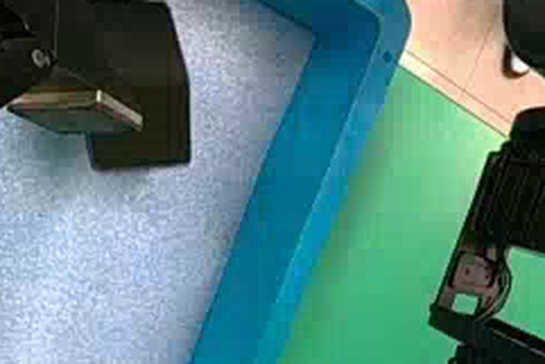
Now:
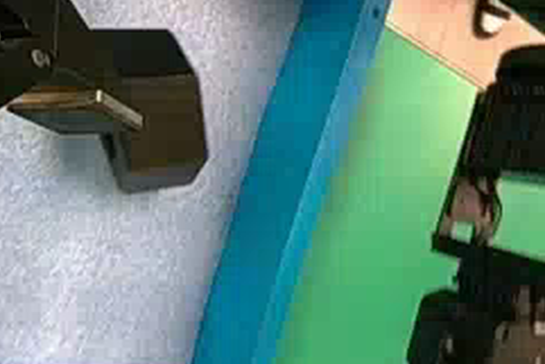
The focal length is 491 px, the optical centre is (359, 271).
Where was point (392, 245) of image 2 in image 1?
[400, 292]
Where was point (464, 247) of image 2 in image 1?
[466, 322]
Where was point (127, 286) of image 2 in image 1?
[110, 325]
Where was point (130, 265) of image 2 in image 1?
[114, 304]
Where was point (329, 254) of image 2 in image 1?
[331, 299]
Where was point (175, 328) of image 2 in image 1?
out of view
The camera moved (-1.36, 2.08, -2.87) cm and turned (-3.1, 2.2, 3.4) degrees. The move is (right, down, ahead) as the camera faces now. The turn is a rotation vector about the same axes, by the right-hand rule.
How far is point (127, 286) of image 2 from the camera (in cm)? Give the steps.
Match in image 1: (110, 325)
Lens distortion: small
With the camera's turn undone = (110, 325) rotated by (3.1, -2.2, -3.4) degrees = (90, 315)
Shift in x = 90 - 127 = -37 px
Pixels from centre = 90 - 359 = -269 px
Depth = (focal length * move right - pixels from centre * move ahead) / shift = (491 * (-1.36) - (-269) * (-2.87)) / (-37) = (-667.76 - 772.03) / (-37) = -1439.79 / (-37) = 38.9 cm
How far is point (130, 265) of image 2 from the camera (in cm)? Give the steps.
Match in image 1: (114, 304)
Lens distortion: small
With the camera's turn undone = (114, 304) rotated by (3.1, -2.2, -3.4) degrees = (92, 293)
Shift in x = 92 - 130 = -38 px
Pixels from centre = 92 - 359 = -267 px
Depth = (focal length * move right - pixels from centre * move ahead) / shift = (491 * (-1.36) - (-267) * (-2.87)) / (-38) = (-667.76 - 766.29) / (-38) = -1434.05 / (-38) = 37.7 cm
